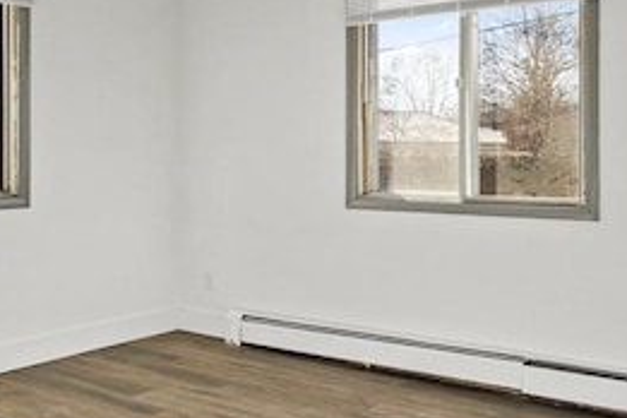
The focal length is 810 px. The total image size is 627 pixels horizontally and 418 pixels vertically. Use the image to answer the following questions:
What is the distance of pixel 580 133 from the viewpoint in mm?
4047

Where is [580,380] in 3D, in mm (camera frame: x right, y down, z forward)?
(1216, 782, 3938)

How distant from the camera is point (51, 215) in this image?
15.1 ft

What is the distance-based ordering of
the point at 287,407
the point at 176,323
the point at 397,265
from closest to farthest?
1. the point at 287,407
2. the point at 397,265
3. the point at 176,323

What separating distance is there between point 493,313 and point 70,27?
9.33 feet

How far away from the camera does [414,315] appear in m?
4.54

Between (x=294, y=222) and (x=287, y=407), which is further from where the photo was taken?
(x=294, y=222)

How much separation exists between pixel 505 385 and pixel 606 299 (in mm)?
650

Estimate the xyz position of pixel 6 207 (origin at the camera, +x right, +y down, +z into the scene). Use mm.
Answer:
(-1683, -8, 4332)

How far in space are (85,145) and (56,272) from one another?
77 cm

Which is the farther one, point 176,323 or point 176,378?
point 176,323

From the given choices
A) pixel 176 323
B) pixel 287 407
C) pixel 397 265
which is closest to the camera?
pixel 287 407

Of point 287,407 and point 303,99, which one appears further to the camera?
point 303,99

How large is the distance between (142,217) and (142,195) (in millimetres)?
140

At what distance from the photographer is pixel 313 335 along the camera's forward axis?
4.78m

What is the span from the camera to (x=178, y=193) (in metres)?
5.46

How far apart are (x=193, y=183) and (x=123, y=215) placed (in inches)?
21.5

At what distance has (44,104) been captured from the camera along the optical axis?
4.50 m

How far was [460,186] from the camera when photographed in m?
4.43

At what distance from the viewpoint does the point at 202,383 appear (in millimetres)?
4258

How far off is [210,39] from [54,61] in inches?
44.0

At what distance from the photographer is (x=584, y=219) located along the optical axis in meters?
3.99

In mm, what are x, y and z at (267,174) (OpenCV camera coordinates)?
(-294, -222, 5057)
